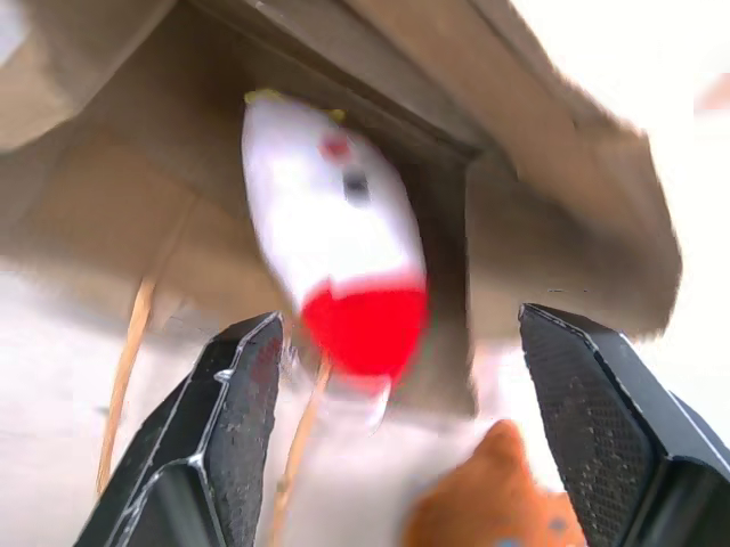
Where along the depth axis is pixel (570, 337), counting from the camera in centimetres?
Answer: 8.0 centimetres
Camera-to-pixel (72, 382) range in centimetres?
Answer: 15.4 centimetres
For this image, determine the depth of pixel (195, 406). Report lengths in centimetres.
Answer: 6.7 centimetres
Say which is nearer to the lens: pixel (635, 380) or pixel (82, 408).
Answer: pixel (635, 380)
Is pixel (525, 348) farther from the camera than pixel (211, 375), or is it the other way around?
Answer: pixel (525, 348)
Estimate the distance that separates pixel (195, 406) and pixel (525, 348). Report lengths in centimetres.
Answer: 7.4 centimetres
